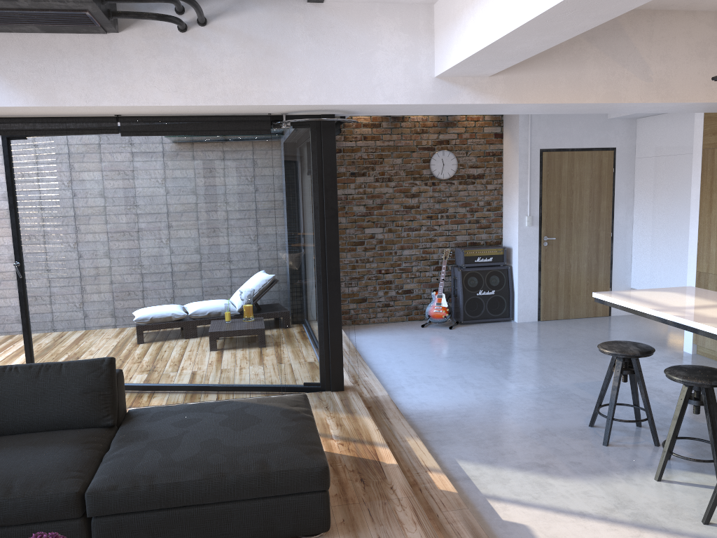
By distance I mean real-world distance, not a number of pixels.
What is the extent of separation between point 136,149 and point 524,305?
502 cm

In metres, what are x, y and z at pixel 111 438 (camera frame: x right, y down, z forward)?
(-1.24, 0.80, 3.11)

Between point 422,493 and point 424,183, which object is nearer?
point 422,493

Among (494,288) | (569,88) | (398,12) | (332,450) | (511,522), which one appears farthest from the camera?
(494,288)

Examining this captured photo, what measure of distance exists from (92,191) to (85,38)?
1414 millimetres

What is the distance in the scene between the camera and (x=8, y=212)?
6.97m

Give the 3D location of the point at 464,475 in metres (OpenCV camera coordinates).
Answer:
(0.64, 1.18, 3.73)

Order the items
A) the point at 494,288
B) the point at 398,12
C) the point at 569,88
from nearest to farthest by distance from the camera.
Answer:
the point at 398,12, the point at 569,88, the point at 494,288

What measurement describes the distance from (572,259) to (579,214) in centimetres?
56

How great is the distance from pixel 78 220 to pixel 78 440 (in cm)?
235

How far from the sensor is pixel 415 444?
395cm

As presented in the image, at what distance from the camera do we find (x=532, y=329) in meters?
7.38

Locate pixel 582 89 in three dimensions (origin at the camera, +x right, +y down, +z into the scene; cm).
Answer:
(152, -128, 421)

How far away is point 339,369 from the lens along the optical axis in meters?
4.70

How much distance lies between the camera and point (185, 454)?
9.07 feet

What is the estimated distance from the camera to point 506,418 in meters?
4.61

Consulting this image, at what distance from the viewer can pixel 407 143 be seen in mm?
7674

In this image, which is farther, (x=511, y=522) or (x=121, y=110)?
(x=121, y=110)

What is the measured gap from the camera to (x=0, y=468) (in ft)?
8.74

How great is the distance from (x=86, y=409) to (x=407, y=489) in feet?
5.49

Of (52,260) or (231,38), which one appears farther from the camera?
(52,260)

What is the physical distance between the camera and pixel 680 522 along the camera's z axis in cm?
315

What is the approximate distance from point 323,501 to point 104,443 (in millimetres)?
1136
